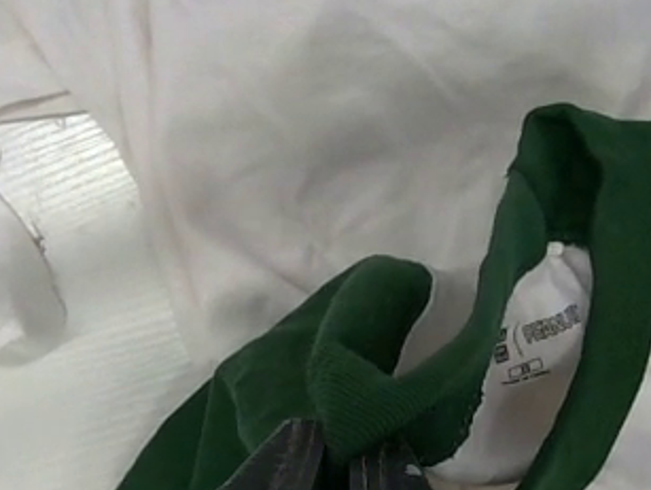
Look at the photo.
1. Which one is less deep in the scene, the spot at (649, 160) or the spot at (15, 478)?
The spot at (649, 160), I think.
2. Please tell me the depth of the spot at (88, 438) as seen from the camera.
It's about 35.0 centimetres away.
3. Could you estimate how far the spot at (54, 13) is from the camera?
Roughly 34.4 centimetres from the viewpoint.
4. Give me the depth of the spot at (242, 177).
Somewhere near 34.2 centimetres.
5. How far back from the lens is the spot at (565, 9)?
That's 33.2 centimetres.
